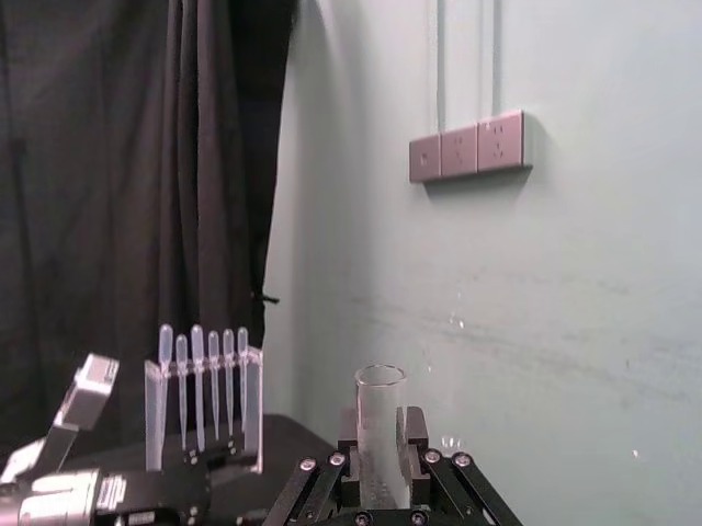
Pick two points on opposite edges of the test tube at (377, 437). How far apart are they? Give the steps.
True size ≈ 1.7 cm
Edges: (358, 438), (406, 436)
Size in pixels = √((406 − 358)² + (438 − 436)²) = 48 px
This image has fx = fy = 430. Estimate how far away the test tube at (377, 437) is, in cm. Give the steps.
Distance from the camera = focal length × true size / size in pixels = 430 × 1.7 / 48 = 15.2 cm
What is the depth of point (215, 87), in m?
0.937
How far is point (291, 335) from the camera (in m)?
1.422
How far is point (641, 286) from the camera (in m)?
0.604
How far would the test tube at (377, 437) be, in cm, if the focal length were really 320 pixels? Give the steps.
Distance from the camera = focal length × true size / size in pixels = 320 × 1.7 / 48 = 11.3 cm
